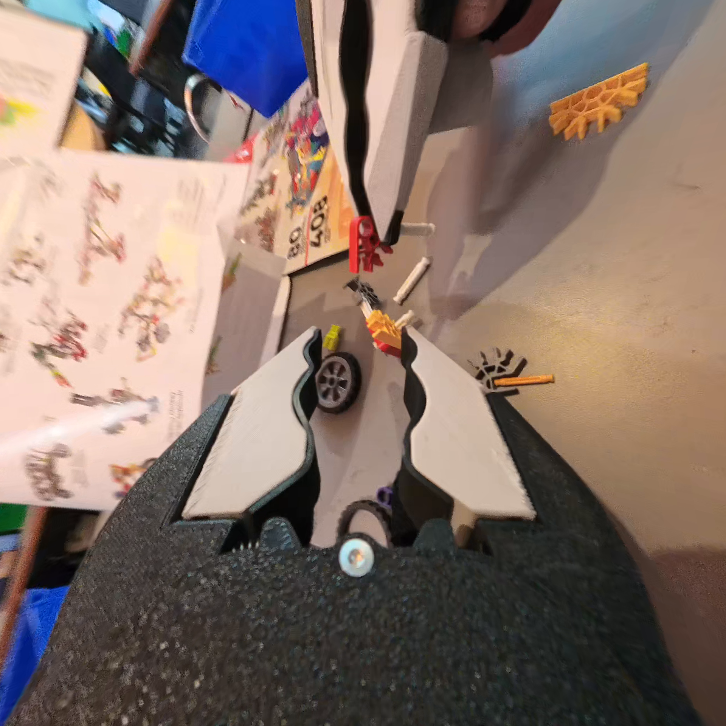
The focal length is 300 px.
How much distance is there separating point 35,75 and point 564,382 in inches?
14.80

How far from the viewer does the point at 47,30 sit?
0.674 feet

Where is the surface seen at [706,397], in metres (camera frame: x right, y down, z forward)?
(0.124, 0.013, 0.110)

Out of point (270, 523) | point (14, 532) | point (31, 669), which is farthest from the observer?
point (14, 532)

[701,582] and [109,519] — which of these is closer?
[109,519]

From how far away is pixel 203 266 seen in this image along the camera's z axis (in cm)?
14.0

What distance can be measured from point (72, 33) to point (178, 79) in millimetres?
3706

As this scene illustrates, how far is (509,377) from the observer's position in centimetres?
15.1

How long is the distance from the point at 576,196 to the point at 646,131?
0.03 meters

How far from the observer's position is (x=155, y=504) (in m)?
0.06

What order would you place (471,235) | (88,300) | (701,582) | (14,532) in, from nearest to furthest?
1. (701,582)
2. (88,300)
3. (471,235)
4. (14,532)

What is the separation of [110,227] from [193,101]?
4793mm

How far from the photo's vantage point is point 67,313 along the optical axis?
14.7 centimetres

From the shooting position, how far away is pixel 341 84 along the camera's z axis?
0.396ft

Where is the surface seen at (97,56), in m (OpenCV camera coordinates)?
(-2.189, -2.529, 2.510)

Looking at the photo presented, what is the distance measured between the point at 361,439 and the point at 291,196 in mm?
263

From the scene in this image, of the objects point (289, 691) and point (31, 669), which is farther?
point (31, 669)

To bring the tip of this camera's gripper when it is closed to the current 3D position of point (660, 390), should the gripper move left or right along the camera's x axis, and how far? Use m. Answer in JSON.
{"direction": "right", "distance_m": 0.115}

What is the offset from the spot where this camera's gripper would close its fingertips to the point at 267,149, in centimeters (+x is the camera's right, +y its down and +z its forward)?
(-11.8, -24.9, 22.6)

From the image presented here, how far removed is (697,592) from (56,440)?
0.27m

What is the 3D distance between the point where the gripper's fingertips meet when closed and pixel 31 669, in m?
0.43

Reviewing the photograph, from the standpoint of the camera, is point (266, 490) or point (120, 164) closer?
point (266, 490)

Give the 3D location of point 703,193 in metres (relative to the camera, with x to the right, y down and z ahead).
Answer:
(0.135, -0.067, 0.121)

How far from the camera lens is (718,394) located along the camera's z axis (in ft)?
0.35

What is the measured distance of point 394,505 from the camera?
0.18 meters

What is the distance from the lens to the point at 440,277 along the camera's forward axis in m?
0.19

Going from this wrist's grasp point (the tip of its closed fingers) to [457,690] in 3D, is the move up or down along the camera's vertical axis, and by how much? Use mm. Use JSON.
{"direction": "down", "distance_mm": 57}
